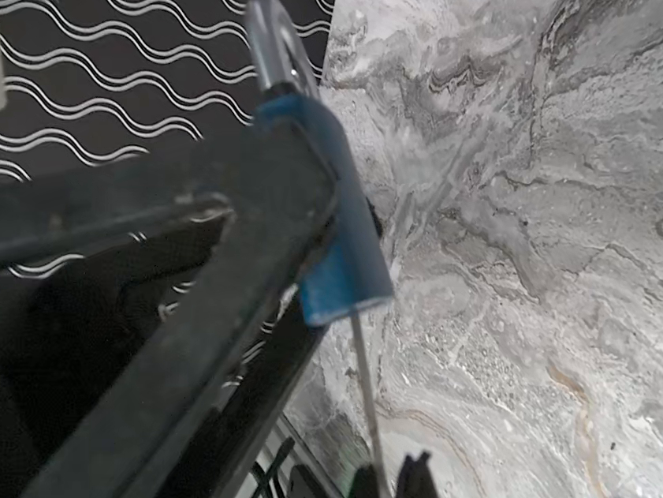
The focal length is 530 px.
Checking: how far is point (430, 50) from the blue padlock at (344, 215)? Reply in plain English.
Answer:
The distance from point (430, 50) to the blue padlock at (344, 215) is 37.6 centimetres.
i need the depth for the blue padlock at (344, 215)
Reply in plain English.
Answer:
Seen from the camera, the blue padlock at (344, 215) lies at a depth of 8.5 centimetres.
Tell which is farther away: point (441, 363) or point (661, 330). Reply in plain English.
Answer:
Of point (441, 363) and point (661, 330), the more distant from the viewpoint is point (441, 363).
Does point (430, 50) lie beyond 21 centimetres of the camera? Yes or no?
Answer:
yes
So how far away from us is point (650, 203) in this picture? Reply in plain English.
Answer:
Point (650, 203) lies at roughly 23.4 centimetres from the camera.
